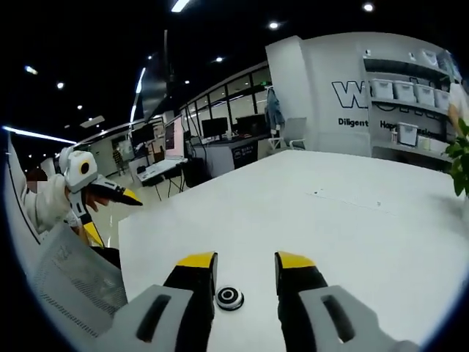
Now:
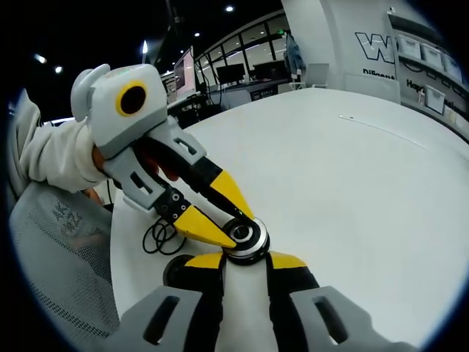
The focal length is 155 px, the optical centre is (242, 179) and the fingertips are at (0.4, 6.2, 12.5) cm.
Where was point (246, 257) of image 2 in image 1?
[230, 306]
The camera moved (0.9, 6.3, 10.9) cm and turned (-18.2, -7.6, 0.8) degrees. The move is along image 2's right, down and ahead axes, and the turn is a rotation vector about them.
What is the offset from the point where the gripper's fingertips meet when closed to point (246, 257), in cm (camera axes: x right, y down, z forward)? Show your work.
Same point in image 1: (230, 306)
Lens distortion: too large to triangulate
Estimated depth ≈ 11.1 cm
Right of the camera ≈ 0.3 cm
Down from the camera ≈ 6.1 cm
Offset = (right, down, depth) - fingertips = (0.3, 6.1, 11.1) - (0.4, 6.2, 12.5) = (-0.1, -0.1, -1.4) cm
Would closing now pinch that exact spot? yes
